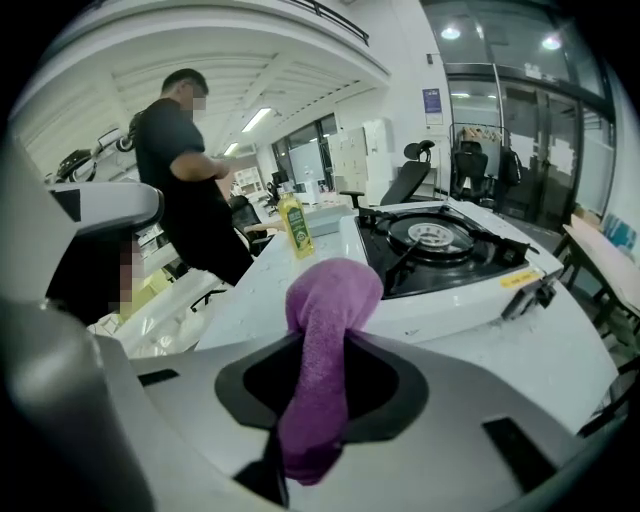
how far is it the cloth at column 328, row 300 to pixel column 355, row 162
(Unit: meters) Number only. 3.38
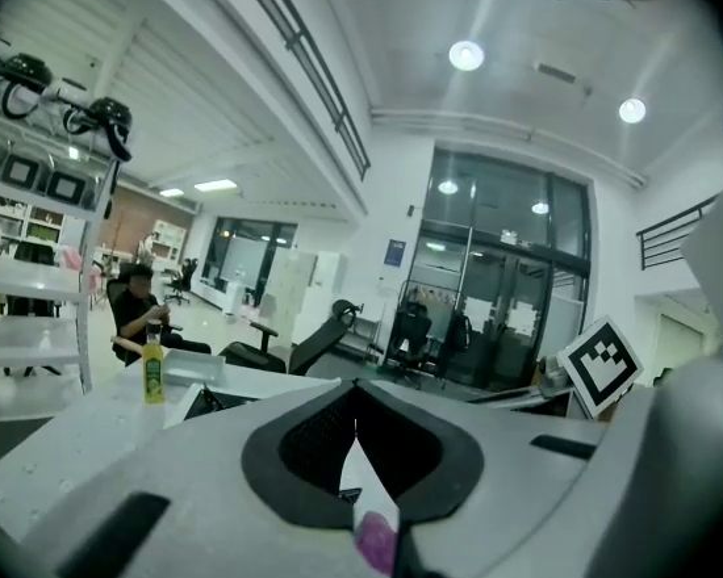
how far is it pixel column 448, row 112 to pixel column 467, row 252
(Unit: meters) Number only. 2.72
